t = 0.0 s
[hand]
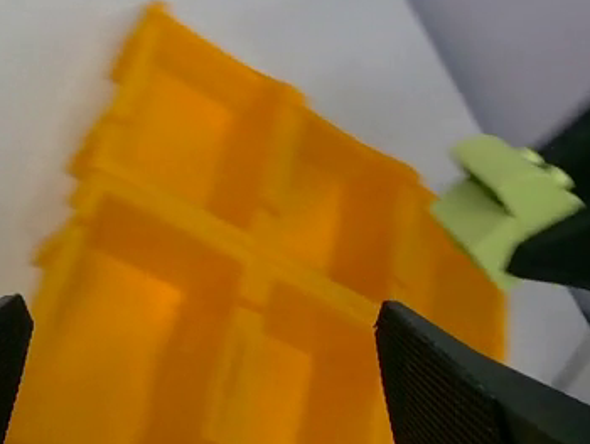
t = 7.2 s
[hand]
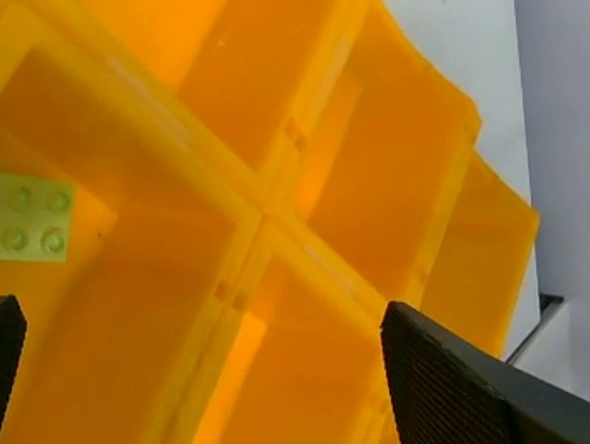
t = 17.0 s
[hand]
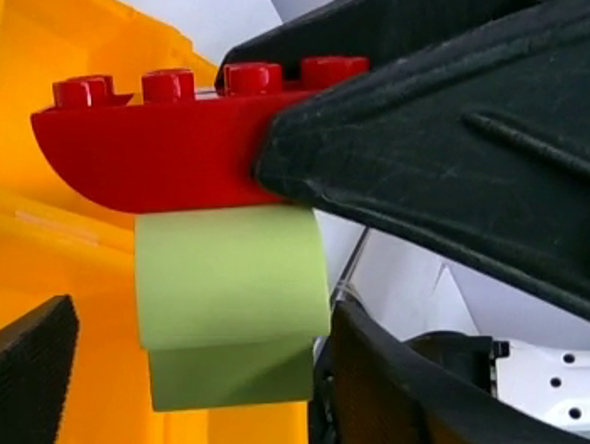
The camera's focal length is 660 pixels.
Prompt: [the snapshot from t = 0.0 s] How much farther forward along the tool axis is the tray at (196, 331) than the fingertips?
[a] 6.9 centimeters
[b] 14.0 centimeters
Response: b

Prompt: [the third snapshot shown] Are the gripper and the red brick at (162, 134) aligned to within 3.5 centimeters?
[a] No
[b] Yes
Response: a

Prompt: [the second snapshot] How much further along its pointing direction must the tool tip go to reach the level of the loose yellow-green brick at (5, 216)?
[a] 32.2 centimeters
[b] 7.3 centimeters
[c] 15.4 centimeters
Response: b

